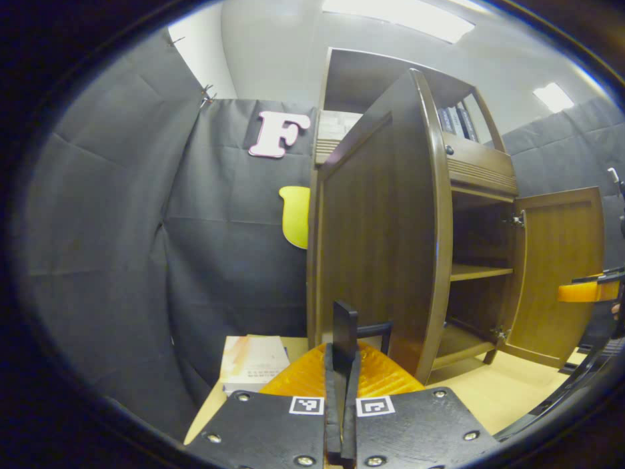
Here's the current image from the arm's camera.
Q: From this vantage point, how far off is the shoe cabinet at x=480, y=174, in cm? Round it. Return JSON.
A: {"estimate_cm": 41}
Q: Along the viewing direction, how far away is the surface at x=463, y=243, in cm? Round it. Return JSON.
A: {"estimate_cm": 69}
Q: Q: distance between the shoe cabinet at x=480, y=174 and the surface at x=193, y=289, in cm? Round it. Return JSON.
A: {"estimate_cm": 111}
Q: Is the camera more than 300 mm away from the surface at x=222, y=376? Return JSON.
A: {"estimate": true}
